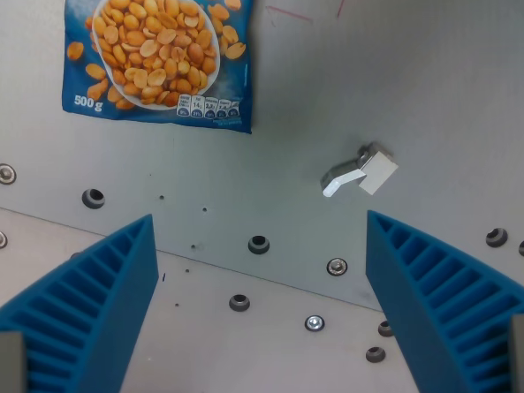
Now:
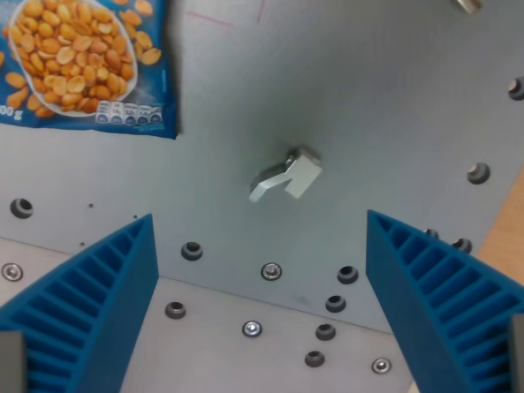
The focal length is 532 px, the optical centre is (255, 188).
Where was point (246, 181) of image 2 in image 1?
[317, 176]
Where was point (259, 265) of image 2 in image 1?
[325, 260]
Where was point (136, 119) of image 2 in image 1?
[215, 113]
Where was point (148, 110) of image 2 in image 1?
[227, 104]
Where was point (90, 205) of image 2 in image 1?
[161, 196]
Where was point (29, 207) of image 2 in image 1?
[100, 197]
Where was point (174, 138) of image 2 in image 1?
[249, 132]
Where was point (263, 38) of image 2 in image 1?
[344, 32]
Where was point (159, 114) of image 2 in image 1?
[237, 108]
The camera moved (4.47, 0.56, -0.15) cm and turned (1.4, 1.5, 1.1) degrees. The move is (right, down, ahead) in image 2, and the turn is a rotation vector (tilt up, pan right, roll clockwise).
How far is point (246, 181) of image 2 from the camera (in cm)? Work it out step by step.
Same point in image 1: (317, 176)
Lens distortion: small
Corrected for the turn = (317, 176) rotated by (-1.4, -1.5, -1.1) degrees = (303, 188)
Parallax in x = 303 - 246 = 57 px
Pixels from centre = 303 - 255 = 48 px
Depth = (focal length * move right - pixels from centre * move ahead) / parallax = (532 * 4.47 - 48 * (-0.15)) / 57 = (2378.04 - (-7.2)) / 57 = 2385.24 / 57 = 41.8 cm
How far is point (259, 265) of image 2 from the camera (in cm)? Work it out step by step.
Same point in image 1: (325, 260)
Lens distortion: small
Corrected for the turn = (325, 260) rotated by (-1.4, -1.5, -1.1) degrees = (313, 272)
Parallax in x = 313 - 259 = 54 px
Pixels from centre = 313 - 255 = 58 px
Depth = (focal length * move right - pixels from centre * move ahead) / parallax = (532 * 4.47 - 58 * (-0.15)) / 54 = (2378.04 - (-8.7)) / 54 = 2386.74 / 54 = 44.2 cm
